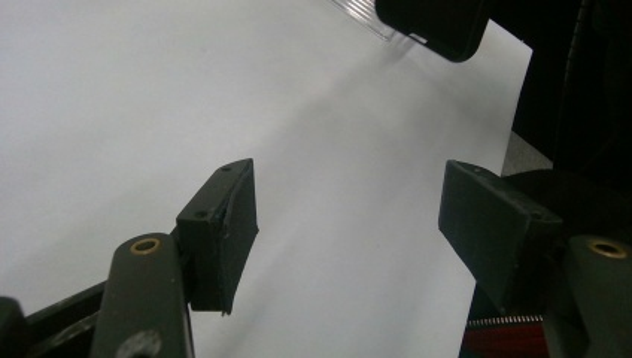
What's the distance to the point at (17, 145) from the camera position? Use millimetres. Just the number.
158
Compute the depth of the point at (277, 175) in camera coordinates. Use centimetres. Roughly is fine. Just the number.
20
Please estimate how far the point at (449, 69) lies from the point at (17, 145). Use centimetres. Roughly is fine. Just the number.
37
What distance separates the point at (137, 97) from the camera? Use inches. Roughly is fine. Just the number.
8
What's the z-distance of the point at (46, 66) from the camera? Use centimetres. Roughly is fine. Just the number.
19
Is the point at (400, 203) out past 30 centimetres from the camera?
No.
